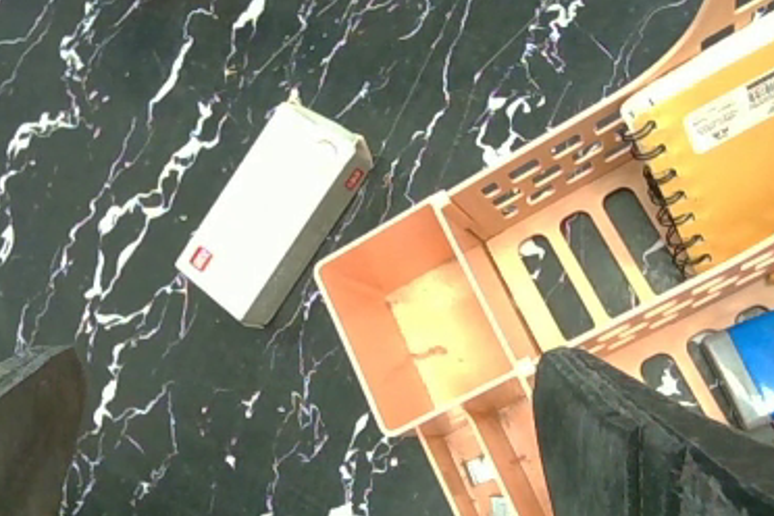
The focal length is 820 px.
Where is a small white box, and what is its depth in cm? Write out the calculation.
Pixel: (294, 184)
Edge pixels: (216, 302), (333, 123)
Apparent size = √((333 − 216)² + (302 − 123)²) = 214 px
True size ≈ 11.6 cm
Distance from the camera = focal length × true size / apparent size = 820 × 11.6 / 214 = 44.4 cm
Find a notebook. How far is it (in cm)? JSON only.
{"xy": [743, 136], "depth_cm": 33.0}
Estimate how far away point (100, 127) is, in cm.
54.9
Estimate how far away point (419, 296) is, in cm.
43.3
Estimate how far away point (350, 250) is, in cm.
36.8
